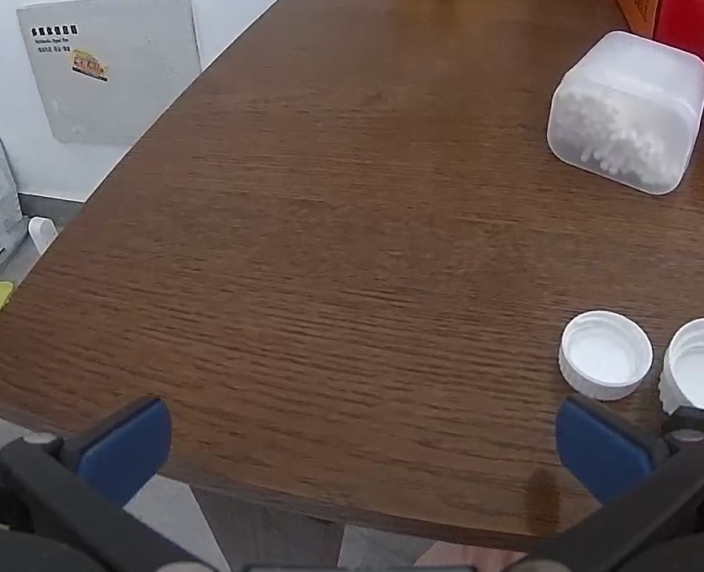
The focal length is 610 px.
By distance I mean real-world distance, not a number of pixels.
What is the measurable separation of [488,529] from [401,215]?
13.1 cm

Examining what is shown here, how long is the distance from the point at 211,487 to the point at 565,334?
11.6cm

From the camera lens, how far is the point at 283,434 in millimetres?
173

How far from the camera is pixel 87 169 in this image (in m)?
1.280

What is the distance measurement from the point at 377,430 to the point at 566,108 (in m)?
0.160

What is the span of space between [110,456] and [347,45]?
0.316 metres

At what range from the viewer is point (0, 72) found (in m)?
1.141

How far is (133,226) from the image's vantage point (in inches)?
9.57

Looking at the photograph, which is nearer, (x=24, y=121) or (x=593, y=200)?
(x=593, y=200)

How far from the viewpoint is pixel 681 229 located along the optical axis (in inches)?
8.93

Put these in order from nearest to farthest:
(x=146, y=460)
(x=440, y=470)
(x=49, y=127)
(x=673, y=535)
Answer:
(x=673, y=535) < (x=146, y=460) < (x=440, y=470) < (x=49, y=127)

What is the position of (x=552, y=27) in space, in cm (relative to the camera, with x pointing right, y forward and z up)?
(14.0, 38.1, 17.9)

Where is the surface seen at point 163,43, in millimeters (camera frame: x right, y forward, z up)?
(-341, 995, 431)

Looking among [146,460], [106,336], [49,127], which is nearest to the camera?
[146,460]

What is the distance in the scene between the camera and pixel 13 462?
8.2 cm

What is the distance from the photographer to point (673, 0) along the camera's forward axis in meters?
0.294

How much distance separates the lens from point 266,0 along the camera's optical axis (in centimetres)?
89.7

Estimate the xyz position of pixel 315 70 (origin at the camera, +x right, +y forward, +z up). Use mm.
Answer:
(-22, 337, 125)

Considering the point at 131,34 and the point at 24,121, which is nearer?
the point at 131,34

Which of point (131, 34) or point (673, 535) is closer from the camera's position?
point (673, 535)

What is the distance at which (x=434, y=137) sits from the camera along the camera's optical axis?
0.915ft

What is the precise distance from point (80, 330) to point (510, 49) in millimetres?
298

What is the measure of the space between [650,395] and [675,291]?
0.052 m
